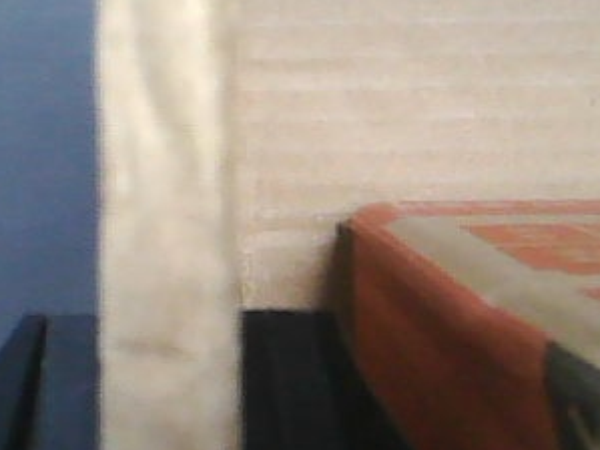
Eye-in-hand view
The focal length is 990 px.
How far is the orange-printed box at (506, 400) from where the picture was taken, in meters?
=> Looks like 0.133m.
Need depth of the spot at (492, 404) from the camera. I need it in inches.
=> It's 5.5in away.
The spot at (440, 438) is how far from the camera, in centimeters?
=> Maybe 16.5cm.
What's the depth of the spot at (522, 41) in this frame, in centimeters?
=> It's about 26.2cm away.
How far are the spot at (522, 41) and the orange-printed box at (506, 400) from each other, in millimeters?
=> Approximately 150mm.
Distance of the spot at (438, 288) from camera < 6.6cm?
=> no
